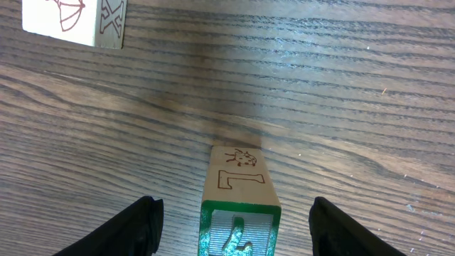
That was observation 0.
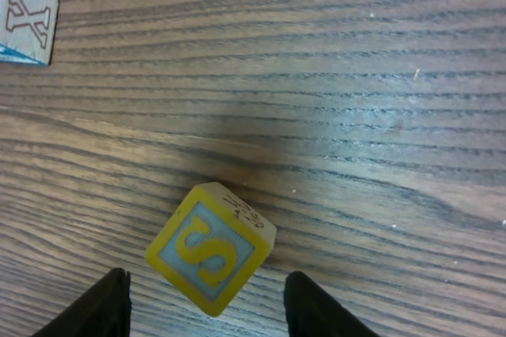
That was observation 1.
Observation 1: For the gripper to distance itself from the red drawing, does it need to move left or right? right
